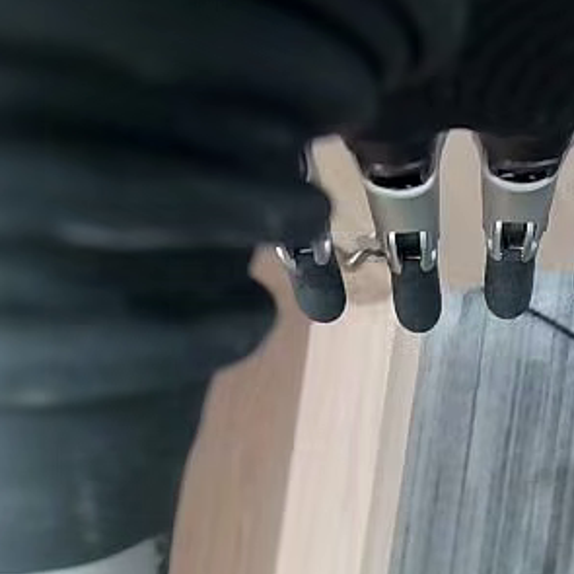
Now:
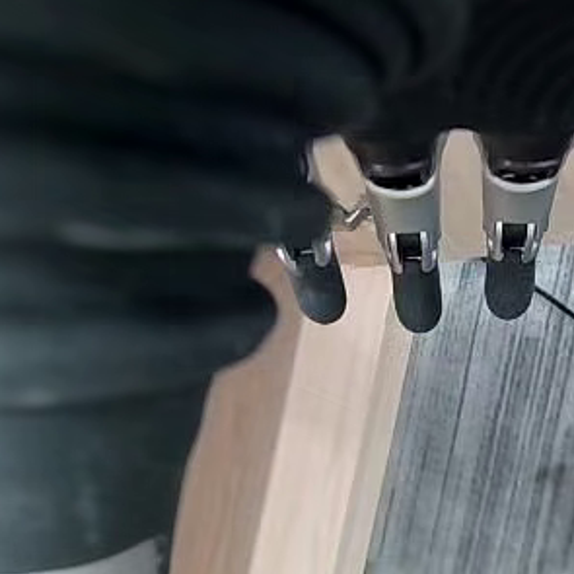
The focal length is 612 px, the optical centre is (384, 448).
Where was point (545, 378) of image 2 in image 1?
[554, 403]
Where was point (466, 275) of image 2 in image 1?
[467, 304]
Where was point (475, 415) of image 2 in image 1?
[486, 443]
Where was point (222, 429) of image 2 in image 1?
[230, 472]
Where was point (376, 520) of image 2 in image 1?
[392, 555]
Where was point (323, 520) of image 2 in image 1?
[339, 560]
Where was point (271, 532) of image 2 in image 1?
out of view
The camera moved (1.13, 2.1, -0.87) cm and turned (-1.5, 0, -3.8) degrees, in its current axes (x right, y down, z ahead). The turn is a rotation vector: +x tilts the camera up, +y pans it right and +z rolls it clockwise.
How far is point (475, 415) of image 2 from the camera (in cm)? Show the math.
Match in image 1: (486, 443)
Lens distortion: small
With the camera's turn undone = (486, 443) rotated by (1.5, 0, 3.8) degrees = (487, 434)
Shift in y = 434 - 415 = 19 px
Pixels from centre = 434 - 448 = -14 px
Depth = (focal length * move down - pixels from centre * move ahead) / shift = (612 * 2.1 - (-14) * (-0.87)) / 19 = (1285.2 - 12.18) / 19 = 1273.02 / 19 = 67.0 cm
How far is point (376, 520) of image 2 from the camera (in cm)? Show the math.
Match in image 1: (392, 555)
Lens distortion: small
With the camera's turn undone = (392, 555) rotated by (1.5, 0, 3.8) degrees = (385, 539)
Shift in y = 539 - 520 = 19 px
Pixels from centre = 539 - 448 = 91 px
Depth = (focal length * move down - pixels from centre * move ahead) / shift = (612 * 2.1 - 91 * (-0.87)) / 19 = (1285.2 - (-79.17)) / 19 = 1364.37 / 19 = 71.8 cm
